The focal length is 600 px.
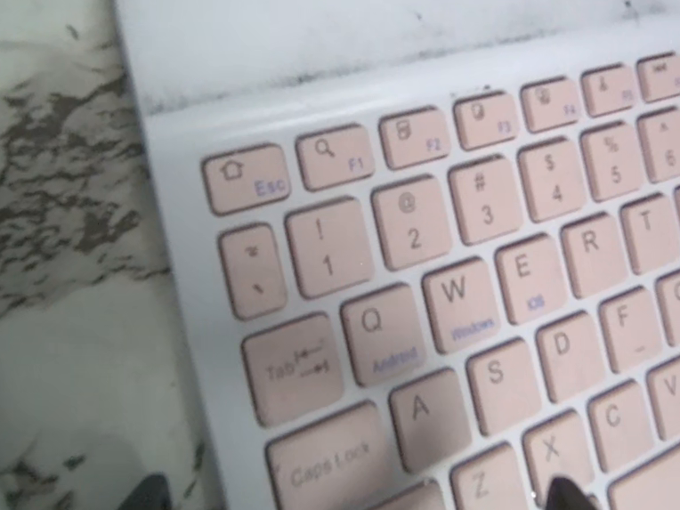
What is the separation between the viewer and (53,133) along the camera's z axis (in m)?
0.091

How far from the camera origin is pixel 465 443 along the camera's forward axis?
121mm

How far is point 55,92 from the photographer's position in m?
0.091

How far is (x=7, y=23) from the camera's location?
0.287 feet

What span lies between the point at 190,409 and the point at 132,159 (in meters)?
0.039

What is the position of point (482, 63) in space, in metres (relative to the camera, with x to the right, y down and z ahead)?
(0.030, -0.037, 0.119)

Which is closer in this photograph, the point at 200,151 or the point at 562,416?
the point at 200,151

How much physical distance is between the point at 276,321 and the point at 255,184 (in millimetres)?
23

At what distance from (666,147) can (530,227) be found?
4.3cm

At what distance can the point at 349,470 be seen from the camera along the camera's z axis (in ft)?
0.368

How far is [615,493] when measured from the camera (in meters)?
0.135

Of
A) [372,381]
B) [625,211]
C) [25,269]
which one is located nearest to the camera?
[25,269]

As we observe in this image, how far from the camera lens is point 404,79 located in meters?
0.112

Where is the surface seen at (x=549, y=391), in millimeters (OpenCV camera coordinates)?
(43, 25, 128)

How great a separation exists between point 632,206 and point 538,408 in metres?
0.047

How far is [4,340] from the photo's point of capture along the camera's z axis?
0.298ft

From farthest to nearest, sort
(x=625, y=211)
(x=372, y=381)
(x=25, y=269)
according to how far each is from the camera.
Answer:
1. (x=625, y=211)
2. (x=372, y=381)
3. (x=25, y=269)

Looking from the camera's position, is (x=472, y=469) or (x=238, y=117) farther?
(x=472, y=469)

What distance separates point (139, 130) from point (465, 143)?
0.204 ft

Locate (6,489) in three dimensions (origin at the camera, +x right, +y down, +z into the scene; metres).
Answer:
(-0.049, 0.031, 0.093)

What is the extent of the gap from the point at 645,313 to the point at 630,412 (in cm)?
2.0

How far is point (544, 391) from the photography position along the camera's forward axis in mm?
127

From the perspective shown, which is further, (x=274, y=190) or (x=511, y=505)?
(x=511, y=505)
